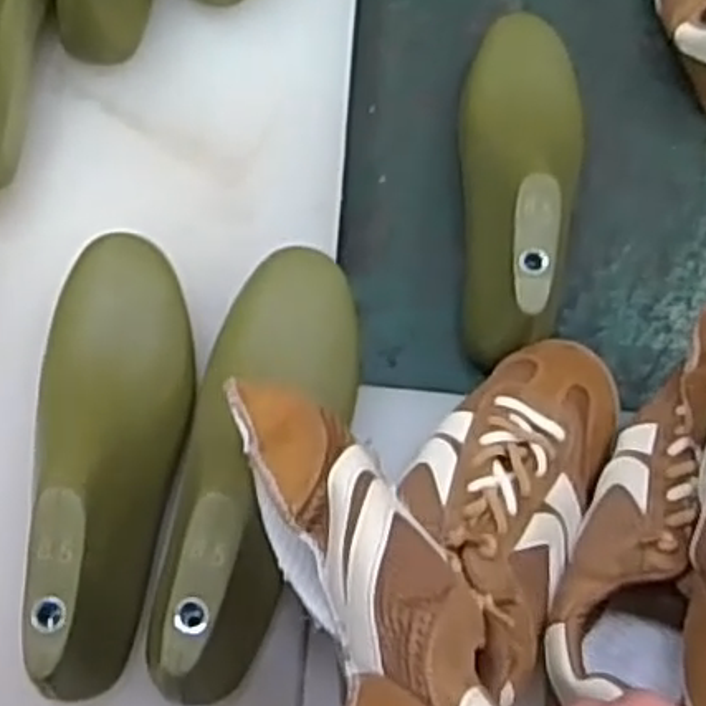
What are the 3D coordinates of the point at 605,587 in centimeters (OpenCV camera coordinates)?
(12.4, 11.7, 50.9)

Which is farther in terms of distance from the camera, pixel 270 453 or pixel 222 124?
pixel 222 124

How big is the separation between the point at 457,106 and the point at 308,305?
23.0 centimetres

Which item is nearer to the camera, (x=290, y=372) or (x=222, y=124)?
(x=290, y=372)

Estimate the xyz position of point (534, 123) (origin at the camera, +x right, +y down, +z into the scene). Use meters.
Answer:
(0.115, -0.146, 0.663)

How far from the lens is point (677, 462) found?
1.771 ft

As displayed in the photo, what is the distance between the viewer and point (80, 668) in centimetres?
46.4

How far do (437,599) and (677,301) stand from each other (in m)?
0.413

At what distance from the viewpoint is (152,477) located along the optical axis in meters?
0.534

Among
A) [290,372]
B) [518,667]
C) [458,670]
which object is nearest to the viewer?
[458,670]

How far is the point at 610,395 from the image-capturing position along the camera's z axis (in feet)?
1.931

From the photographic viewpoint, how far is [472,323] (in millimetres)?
641

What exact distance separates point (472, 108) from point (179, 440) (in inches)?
12.02

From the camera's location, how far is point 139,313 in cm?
56.3

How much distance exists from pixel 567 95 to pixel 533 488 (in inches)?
11.58

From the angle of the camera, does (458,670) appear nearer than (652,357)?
Yes

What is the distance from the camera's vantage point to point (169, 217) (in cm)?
62.7

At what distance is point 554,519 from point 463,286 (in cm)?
18.1

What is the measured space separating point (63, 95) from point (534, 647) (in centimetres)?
43.8

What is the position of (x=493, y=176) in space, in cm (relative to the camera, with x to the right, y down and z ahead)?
(8.7, -11.1, 65.3)

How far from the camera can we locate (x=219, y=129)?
2.152 feet

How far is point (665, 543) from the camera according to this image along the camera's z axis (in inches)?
19.86

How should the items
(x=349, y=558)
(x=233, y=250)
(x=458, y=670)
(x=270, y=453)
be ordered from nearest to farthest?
(x=458, y=670)
(x=349, y=558)
(x=270, y=453)
(x=233, y=250)
